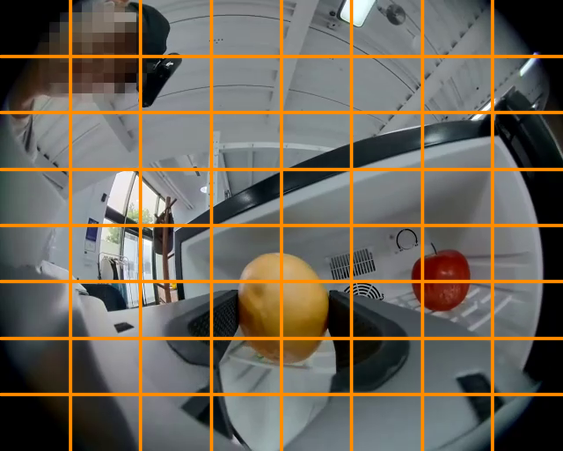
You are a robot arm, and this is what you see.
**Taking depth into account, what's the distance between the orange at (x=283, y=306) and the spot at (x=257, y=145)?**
81.8 cm.

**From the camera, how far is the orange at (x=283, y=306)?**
6.8 cm.

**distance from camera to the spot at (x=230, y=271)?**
18.9 cm.

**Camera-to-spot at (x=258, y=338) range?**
6.9 cm.

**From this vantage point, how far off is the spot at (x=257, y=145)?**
69.5 cm.

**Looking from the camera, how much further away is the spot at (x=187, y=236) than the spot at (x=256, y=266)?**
5.8 cm.

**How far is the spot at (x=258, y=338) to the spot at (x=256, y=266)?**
4.7 cm.

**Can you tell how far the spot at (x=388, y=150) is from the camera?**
6.7 cm.

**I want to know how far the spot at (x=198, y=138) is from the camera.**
133.7 cm.

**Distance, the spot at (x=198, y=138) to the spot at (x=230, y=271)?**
190.1 cm.

